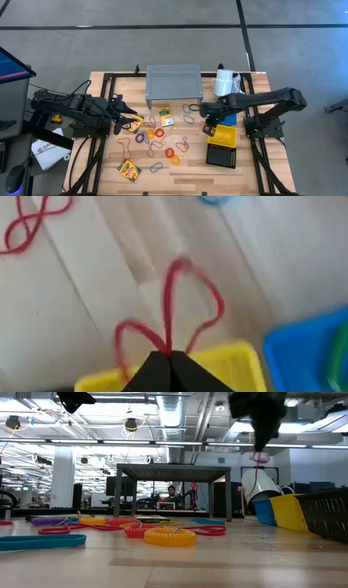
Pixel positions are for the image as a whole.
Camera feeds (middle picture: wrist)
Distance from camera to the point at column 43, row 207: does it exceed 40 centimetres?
Nope

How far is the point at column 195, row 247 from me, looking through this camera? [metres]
0.258

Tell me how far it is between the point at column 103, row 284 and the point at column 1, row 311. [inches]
3.5

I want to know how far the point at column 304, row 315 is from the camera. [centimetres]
25.9

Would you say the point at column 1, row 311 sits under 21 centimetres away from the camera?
Nope

